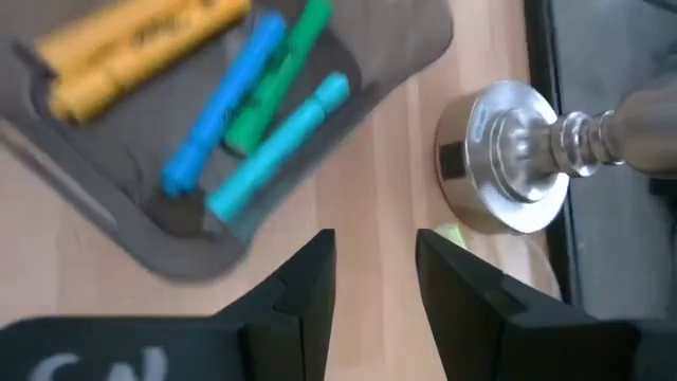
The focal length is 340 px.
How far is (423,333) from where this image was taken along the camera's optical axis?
286mm

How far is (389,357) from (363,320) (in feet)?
0.127

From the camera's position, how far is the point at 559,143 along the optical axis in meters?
0.247

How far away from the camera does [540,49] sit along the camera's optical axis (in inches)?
14.27

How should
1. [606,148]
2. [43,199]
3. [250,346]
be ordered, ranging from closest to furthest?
[250,346] → [43,199] → [606,148]

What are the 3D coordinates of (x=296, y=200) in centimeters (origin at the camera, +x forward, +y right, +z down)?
(23.7, -2.7, 0.8)

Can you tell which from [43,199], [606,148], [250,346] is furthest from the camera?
[606,148]

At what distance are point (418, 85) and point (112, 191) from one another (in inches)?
9.41

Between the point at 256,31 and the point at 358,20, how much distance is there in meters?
0.079

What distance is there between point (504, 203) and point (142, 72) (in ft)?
0.882

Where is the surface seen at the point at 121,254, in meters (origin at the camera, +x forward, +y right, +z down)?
(0.185, -0.116, 0.036)

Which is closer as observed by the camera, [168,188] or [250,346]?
[250,346]

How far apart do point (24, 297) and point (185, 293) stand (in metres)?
0.072

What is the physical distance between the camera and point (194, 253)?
0.202m

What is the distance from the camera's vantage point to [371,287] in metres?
0.266

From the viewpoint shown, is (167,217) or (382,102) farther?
(382,102)

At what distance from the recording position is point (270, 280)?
7.1 cm

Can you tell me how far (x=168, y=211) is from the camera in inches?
8.14

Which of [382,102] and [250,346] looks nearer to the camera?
[250,346]

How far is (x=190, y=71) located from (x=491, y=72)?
28.7 cm

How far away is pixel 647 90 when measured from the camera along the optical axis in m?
0.203

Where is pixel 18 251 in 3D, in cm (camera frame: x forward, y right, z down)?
(16.6, -15.4, 3.0)

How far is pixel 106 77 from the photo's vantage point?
18.6 centimetres
